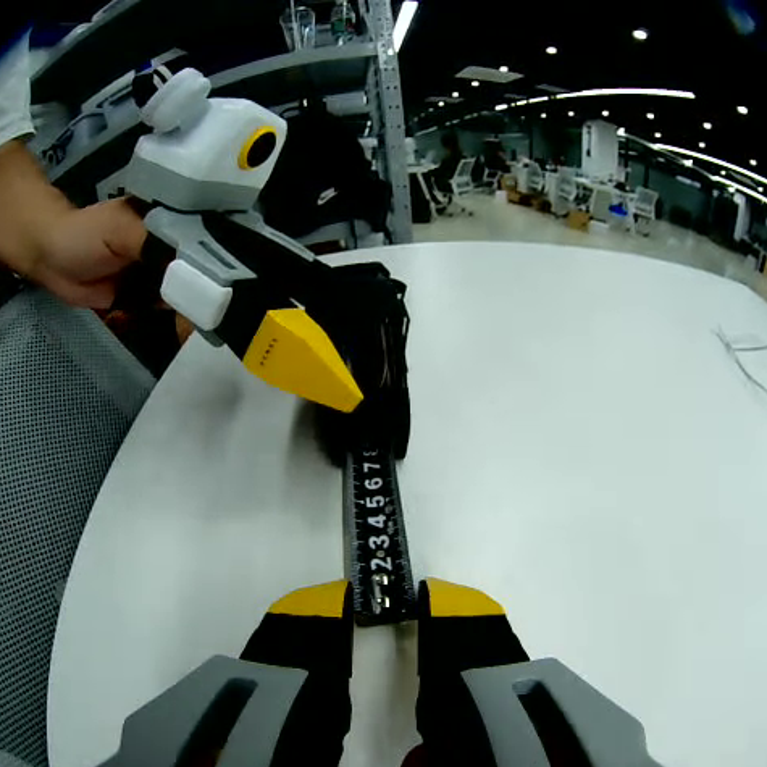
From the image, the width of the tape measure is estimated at 23 mm.
